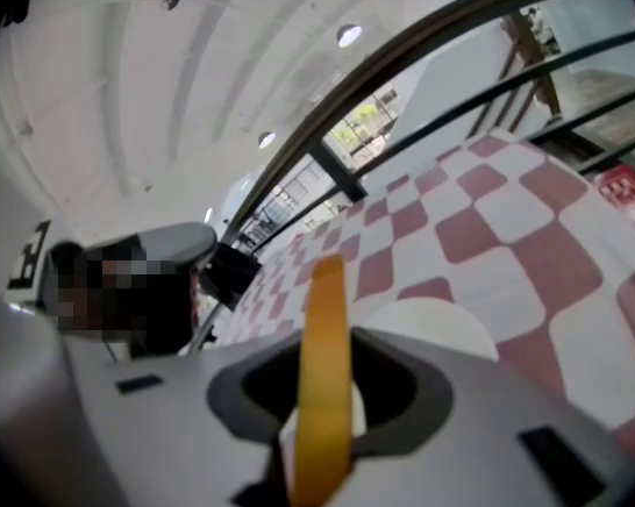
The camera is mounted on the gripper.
Input: Is the gap between the camera and pixel (376, 268) smaller than 60 centimetres?
Output: Yes
Input: Distance from camera to pixel (430, 275): does it exceed 33 centimetres?
Output: No
Input: What's the distance from my viewpoint to pixel (392, 216)?
Output: ~31.0 centimetres
Input: So how far is pixel (255, 301) from pixel (392, 216)?
Output: ~50.7 centimetres
Input: how far away is pixel (200, 115) from the camera in this shot
Output: ~290.0 centimetres
Input: Depth of pixel (255, 301) from the viewer?
Output: ~58.1 centimetres
